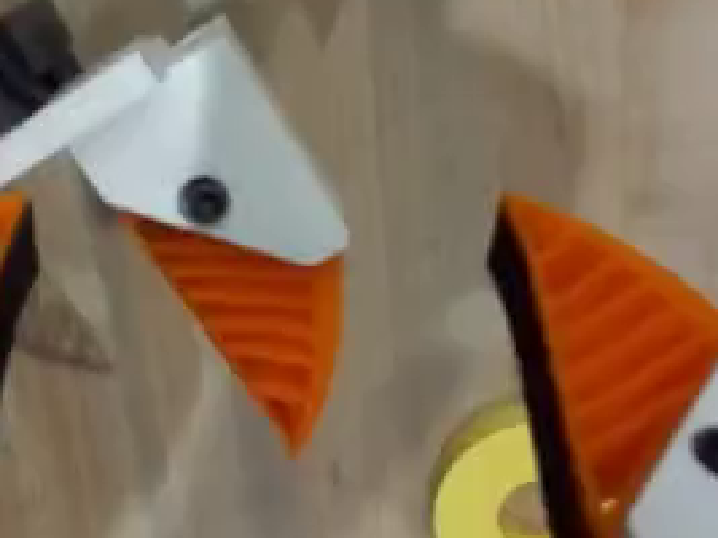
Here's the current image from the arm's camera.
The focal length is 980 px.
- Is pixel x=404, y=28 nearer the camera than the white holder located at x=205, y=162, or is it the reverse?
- the white holder located at x=205, y=162
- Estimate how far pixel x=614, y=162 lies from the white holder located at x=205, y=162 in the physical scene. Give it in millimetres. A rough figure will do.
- 225 millimetres
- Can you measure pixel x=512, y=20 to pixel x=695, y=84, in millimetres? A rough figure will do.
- 71 millimetres
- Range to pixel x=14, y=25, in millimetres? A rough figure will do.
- 189 millimetres
